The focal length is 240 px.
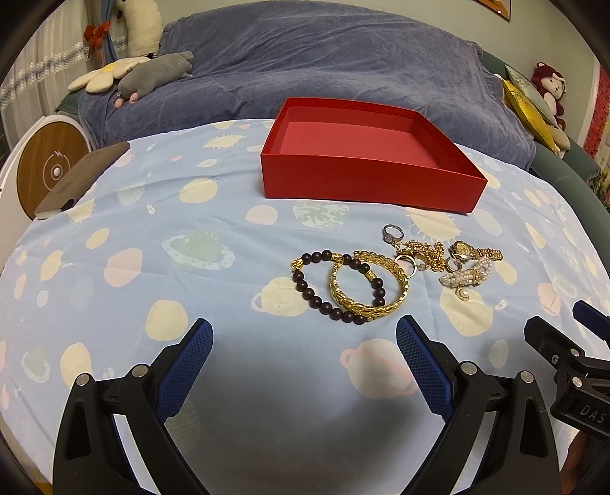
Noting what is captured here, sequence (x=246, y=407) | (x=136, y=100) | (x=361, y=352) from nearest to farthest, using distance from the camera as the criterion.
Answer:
(x=246, y=407), (x=361, y=352), (x=136, y=100)

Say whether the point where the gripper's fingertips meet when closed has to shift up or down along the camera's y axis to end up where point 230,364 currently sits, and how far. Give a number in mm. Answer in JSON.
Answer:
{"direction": "down", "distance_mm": 32}

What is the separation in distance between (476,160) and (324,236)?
1.302ft

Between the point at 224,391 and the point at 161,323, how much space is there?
2.67 inches

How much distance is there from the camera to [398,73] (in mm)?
839

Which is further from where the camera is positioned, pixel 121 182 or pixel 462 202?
pixel 121 182

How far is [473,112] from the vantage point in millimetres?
695

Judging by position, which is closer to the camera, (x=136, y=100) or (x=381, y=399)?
(x=381, y=399)

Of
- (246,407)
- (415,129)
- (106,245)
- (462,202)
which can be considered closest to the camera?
(246,407)

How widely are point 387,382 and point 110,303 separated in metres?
0.218

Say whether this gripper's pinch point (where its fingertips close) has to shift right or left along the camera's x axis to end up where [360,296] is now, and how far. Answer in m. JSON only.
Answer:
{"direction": "right", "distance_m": 0.039}

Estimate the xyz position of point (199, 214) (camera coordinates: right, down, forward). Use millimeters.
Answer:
(-105, -41, 214)

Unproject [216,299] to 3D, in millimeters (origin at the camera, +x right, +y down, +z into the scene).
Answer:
(-64, 31, 157)

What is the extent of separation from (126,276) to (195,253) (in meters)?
0.070

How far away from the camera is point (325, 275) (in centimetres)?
17.5

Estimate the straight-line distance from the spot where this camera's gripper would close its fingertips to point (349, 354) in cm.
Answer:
3.8

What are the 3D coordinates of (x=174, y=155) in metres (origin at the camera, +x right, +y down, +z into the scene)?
(-0.202, -0.154, 0.296)

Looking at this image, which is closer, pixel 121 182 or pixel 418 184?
pixel 418 184

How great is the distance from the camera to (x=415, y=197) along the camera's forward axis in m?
0.221

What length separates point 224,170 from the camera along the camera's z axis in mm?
263

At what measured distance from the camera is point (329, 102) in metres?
0.348

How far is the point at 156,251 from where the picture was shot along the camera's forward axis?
181 millimetres

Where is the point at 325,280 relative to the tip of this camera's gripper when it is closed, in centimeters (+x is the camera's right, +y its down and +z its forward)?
(1.4, -1.7, 4.2)

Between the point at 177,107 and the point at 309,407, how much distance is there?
0.994 metres

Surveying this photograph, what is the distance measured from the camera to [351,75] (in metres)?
0.767

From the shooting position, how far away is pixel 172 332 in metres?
0.138

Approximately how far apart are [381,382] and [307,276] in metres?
0.091
